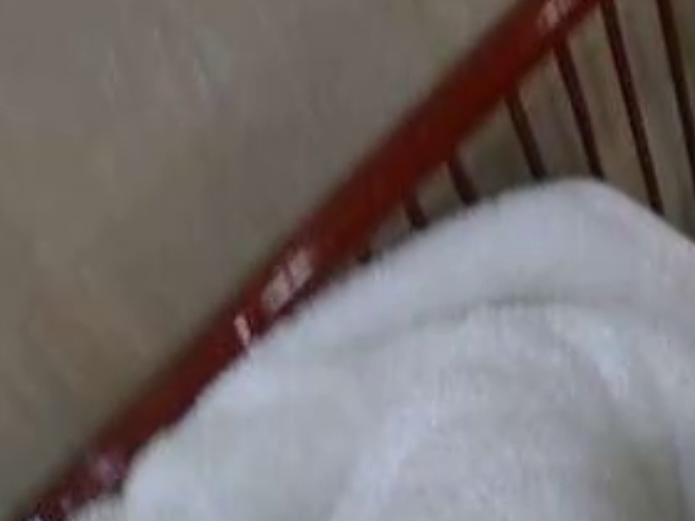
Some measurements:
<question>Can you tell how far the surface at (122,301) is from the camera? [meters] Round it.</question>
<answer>0.24</answer>
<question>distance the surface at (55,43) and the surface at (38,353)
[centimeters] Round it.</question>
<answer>7</answer>
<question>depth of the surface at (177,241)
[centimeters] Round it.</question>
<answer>24</answer>
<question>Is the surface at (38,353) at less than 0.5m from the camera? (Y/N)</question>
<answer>Y</answer>
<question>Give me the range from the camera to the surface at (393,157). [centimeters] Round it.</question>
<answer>21</answer>
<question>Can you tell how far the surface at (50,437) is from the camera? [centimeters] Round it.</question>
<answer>26</answer>
